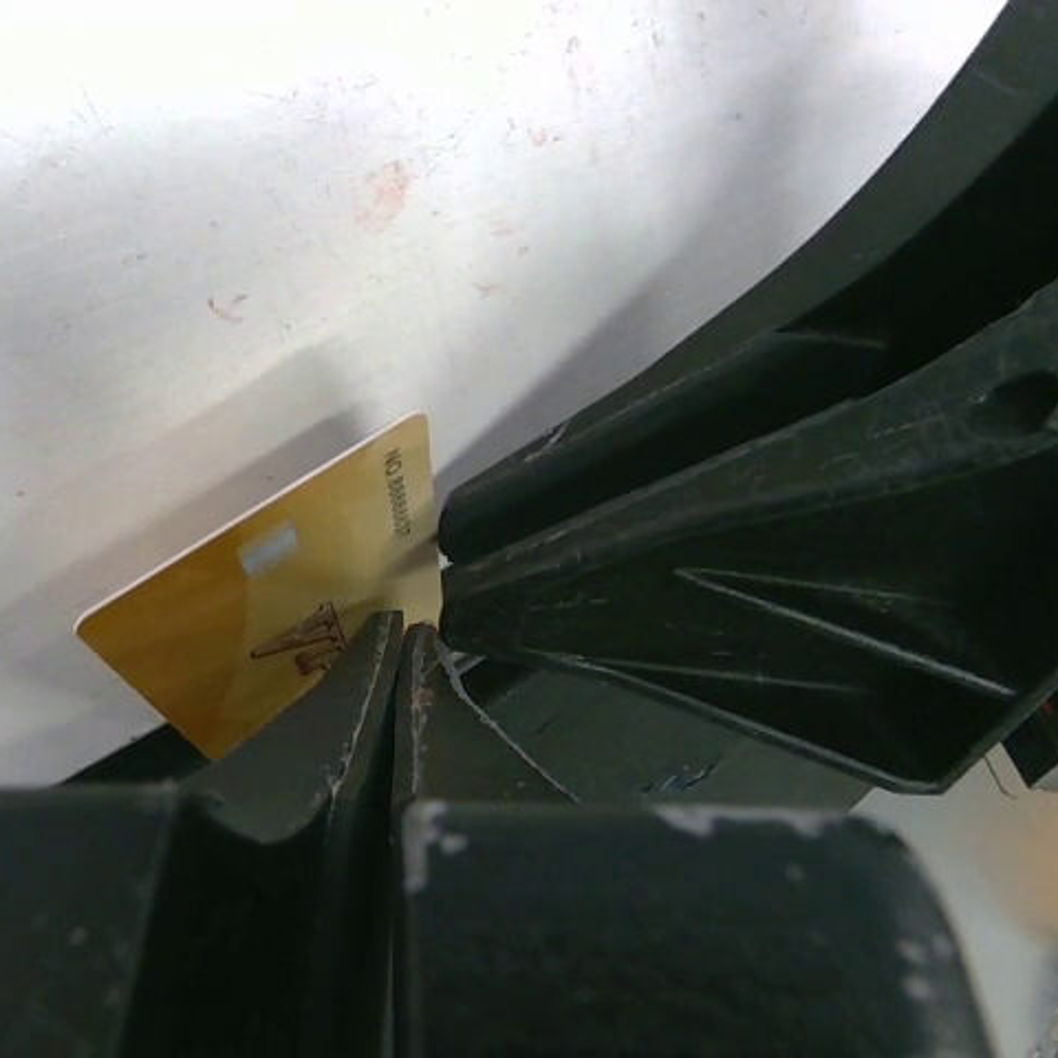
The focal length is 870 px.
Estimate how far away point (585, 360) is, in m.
0.169
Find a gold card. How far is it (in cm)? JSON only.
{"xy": [239, 627], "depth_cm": 13.3}
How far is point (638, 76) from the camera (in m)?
0.157
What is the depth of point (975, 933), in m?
0.417
